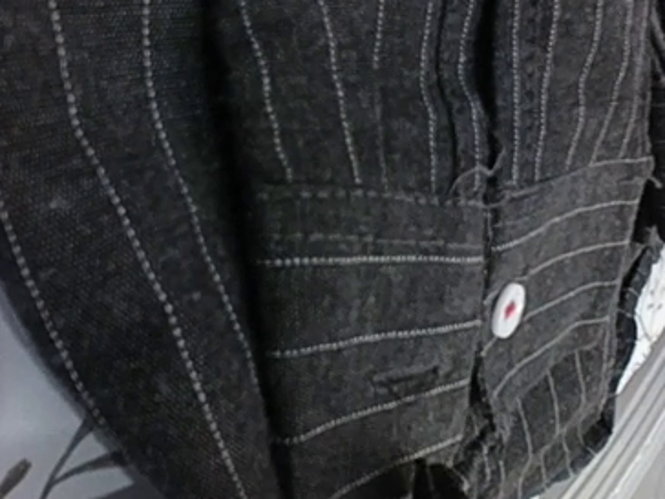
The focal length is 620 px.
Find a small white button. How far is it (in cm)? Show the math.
Position in the image: (512, 302)
Endpoints: (500, 338), (516, 283)
Size in the image = √((516 − 500)² + (338 − 283)²) = 57 px
Physical size ≈ 1.2 cm
Depth = focal length × physical size / size in the image = 620 × 1.2 / 57 = 13.1 cm
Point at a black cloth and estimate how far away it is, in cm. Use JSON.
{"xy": [316, 44], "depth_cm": 8.0}
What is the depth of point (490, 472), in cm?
13.8
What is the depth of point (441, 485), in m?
0.085
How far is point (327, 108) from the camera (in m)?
0.082
